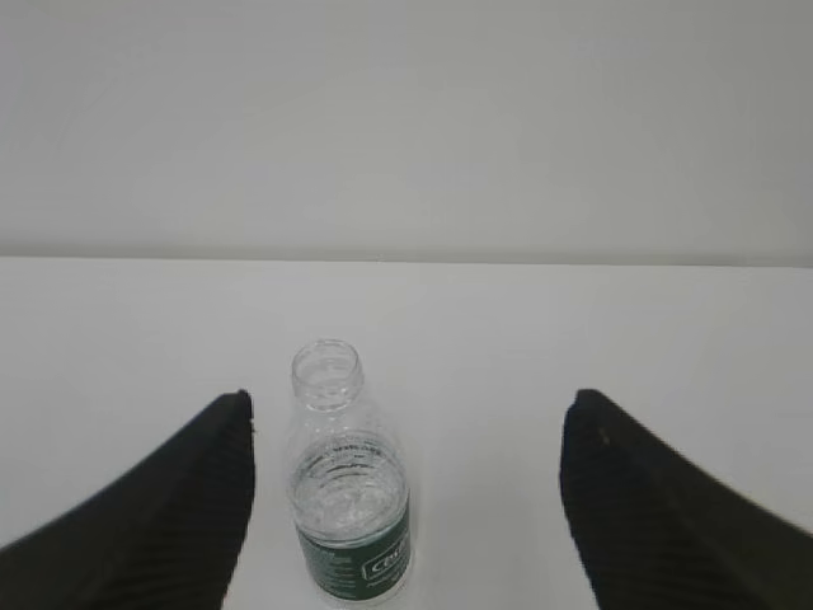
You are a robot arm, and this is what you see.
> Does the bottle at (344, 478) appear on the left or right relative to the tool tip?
Relative to my fingers, the bottle at (344, 478) is on my left.
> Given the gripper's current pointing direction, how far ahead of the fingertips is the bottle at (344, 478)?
Along where the gripper points, the separation between its tips and the bottle at (344, 478) is 0.129 m.
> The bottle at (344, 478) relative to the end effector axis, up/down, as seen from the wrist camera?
For the arm to point straight at the bottle at (344, 478), its up/down shift in the gripper's own frame is 0.131 m down.
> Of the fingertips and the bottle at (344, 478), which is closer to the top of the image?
The fingertips are closer to the top edge than the bottle at (344, 478).
